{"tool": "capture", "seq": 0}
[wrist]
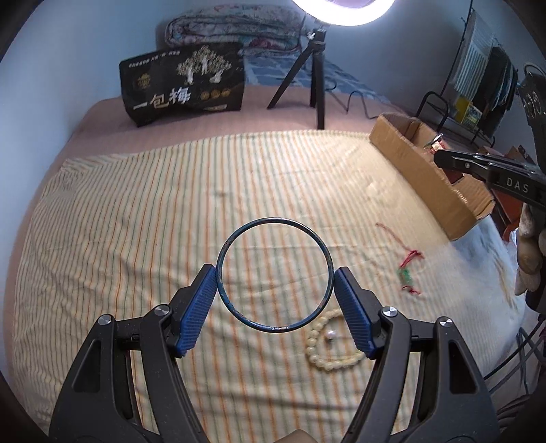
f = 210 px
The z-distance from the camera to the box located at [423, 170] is 26.2 cm.
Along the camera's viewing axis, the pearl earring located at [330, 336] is 15.8 cm out.
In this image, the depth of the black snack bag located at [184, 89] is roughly 30.2 cm.
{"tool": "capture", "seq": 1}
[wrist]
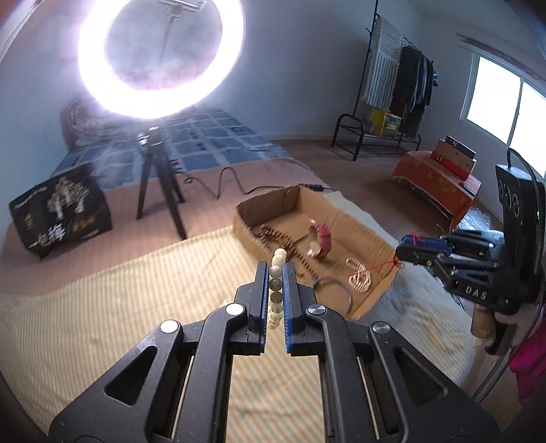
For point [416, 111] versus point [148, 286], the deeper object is point [416, 111].
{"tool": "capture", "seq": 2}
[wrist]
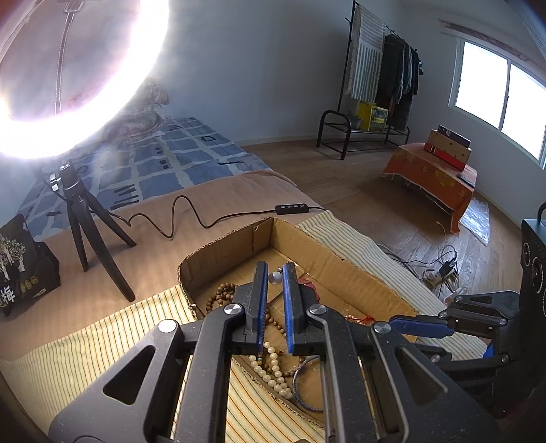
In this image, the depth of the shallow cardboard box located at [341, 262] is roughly 26.2 cm.
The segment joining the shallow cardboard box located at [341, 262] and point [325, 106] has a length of 213.6 cm.
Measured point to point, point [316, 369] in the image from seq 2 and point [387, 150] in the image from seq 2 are 267.8 cm apart.
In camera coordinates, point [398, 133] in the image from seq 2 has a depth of 243.0 cm.
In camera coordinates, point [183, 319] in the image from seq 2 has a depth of 22.7 cm.
